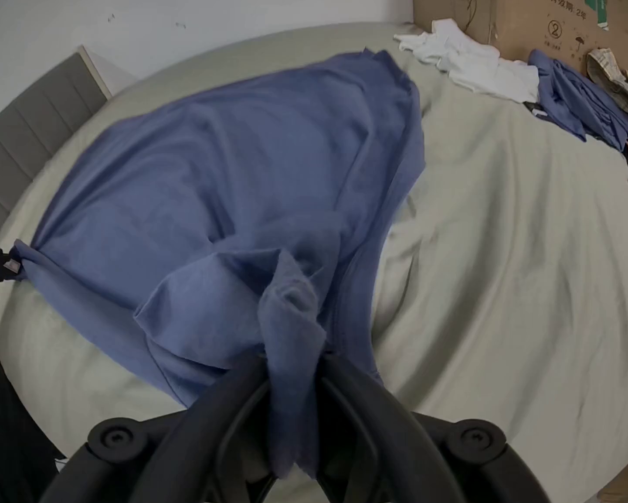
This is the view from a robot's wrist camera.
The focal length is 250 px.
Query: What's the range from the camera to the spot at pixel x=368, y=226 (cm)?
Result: 16.7 centimetres.
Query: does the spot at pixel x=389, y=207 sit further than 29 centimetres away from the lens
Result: No.
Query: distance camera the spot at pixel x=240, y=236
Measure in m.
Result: 0.171 metres.
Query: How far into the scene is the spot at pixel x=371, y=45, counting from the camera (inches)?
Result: 16.5 inches.
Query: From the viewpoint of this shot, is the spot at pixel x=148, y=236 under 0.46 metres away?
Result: Yes.
